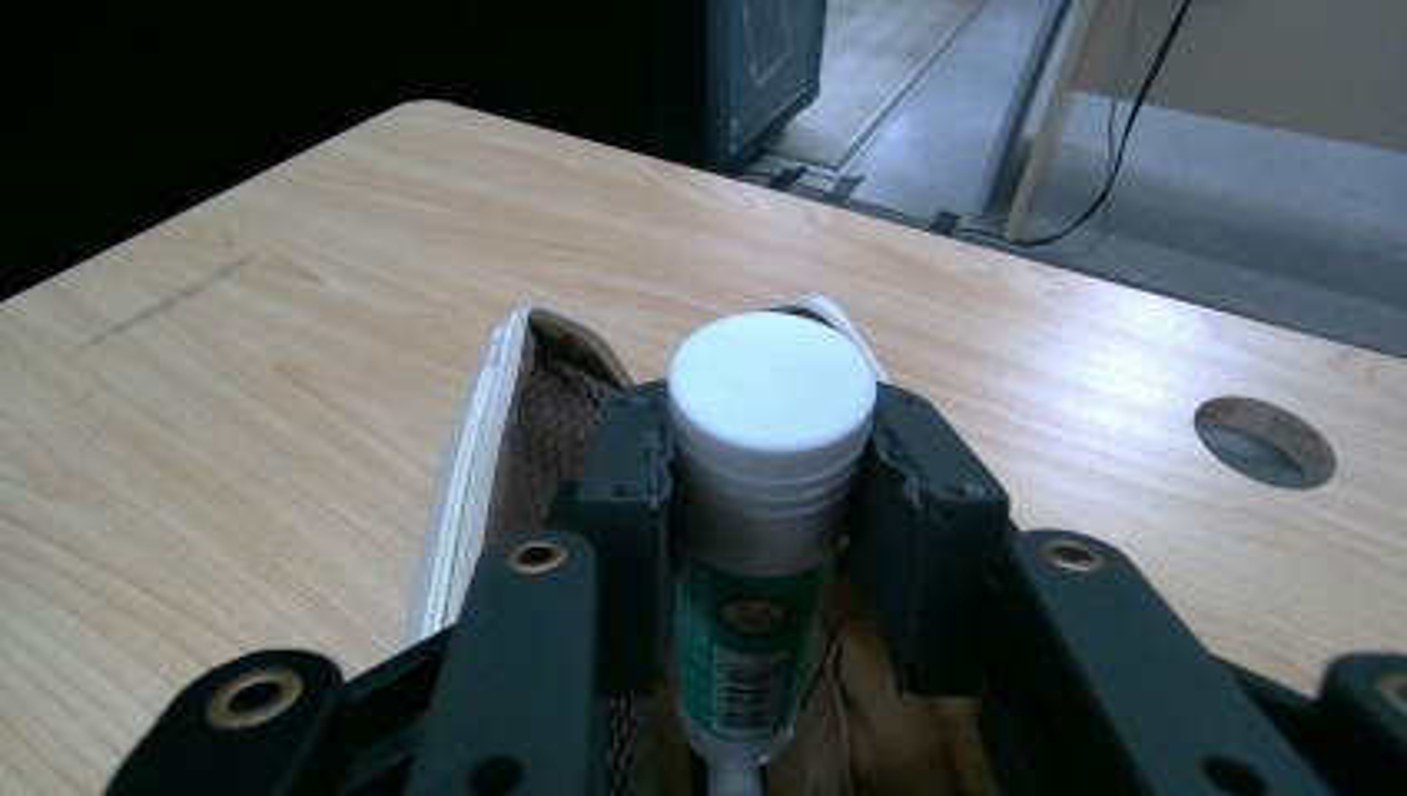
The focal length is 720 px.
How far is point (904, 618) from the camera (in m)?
0.079
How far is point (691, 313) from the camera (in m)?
0.349
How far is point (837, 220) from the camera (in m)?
0.406
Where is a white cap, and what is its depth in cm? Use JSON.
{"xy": [768, 373], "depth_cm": 9.0}
